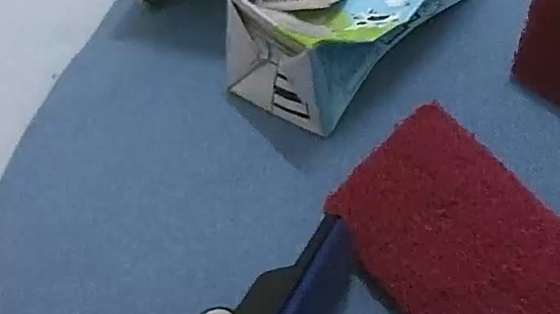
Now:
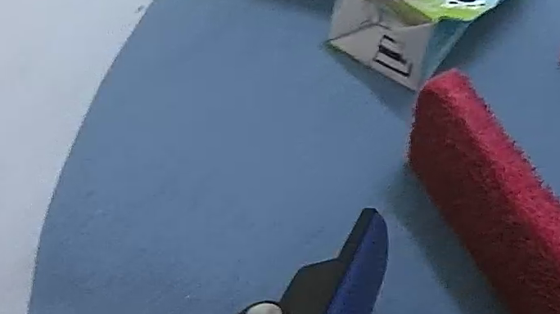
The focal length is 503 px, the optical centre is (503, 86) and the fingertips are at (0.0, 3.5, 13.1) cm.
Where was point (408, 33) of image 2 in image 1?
[292, 66]
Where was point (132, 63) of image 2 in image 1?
[42, 133]
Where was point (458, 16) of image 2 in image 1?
[359, 37]
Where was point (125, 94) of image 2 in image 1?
[34, 166]
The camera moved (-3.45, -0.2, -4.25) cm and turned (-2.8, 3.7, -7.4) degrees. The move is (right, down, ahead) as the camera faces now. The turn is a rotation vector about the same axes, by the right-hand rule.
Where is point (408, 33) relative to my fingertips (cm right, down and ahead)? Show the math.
In image 1: (292, 66)
Lens distortion: large, but it mostly cancels out here
Corrected for the turn = (292, 66) rotated by (2.8, -3.7, 7.4) degrees = (258, 10)
Shift in x = 258 − 408 = -150 px
Pixels from centre = 258 − 503 = -245 px
Depth = (focal length × move right − pixels from centre × move ahead) ÷ shift = (503 × (-3.45) − (-245) × (-4.25)) ÷ (-150) = (-1735.35 − 1041.25) ÷ (-150) = -2776.6 ÷ (-150) = 18.5 cm
Right of the camera = (x − centre x) × depth ÷ focal length = (408 − 503) × 18.5 ÷ 503 = -3.5 cm
Down from the camera = (y − centre y) × depth ÷ focal length = (33 − 86) × 18.5 ÷ 503 = -1.9 cm
Offset = (right, down, depth) − fingertips = (-3.5, -1.9, 18.5) − (0.0, 3.5, 13.1) = (-3.5, -5.4, 5.4) cm
Is that point where the fingertips would close? no
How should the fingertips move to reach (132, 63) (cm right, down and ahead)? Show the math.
In image 1: (42, 133)
Lens distortion: too large to triangulate
Depth ≈ 15.8 cm
Right of the camera ≈ -14.6 cm
Down from the camera ≈ -0.9 cm
Offset = (right, down, depth) − fingertips = (-14.6, -0.9, 15.8) − (0.0, 3.5, 13.1) = (-14.6, -4.4, 2.7) cm
Is that point where the fingertips would close? no
